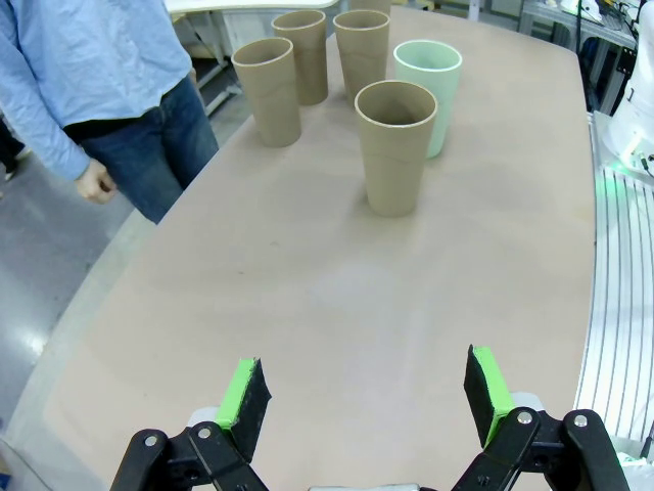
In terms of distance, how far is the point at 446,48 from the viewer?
0.43 m

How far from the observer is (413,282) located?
43.3 centimetres

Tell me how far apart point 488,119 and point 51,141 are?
81.9cm

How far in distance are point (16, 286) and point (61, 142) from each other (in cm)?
178.5

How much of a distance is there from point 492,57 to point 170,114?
2.520 ft

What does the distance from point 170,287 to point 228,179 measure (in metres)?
0.20

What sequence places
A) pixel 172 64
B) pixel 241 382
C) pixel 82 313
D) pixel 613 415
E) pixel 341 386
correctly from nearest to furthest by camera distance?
pixel 241 382 < pixel 341 386 < pixel 613 415 < pixel 172 64 < pixel 82 313

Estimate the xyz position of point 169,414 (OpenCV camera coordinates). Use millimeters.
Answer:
(-181, 186, 371)

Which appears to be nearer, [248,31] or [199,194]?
[199,194]

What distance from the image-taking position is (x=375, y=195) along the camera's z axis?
0.47m

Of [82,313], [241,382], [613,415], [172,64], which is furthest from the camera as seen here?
[82,313]

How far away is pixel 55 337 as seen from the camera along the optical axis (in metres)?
1.47

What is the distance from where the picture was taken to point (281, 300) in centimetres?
43.8

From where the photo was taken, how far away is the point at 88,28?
18.46 inches

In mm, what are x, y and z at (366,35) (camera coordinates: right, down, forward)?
(58, -322, 486)

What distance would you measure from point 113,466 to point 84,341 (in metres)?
0.18

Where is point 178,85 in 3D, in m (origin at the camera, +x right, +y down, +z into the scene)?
(-0.356, -0.397, 0.776)

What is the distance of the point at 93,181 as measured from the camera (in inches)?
25.96

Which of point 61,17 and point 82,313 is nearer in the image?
point 61,17

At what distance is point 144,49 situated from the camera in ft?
2.02

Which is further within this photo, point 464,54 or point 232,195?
point 464,54

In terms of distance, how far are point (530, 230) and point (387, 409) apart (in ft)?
0.99

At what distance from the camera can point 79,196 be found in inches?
78.53
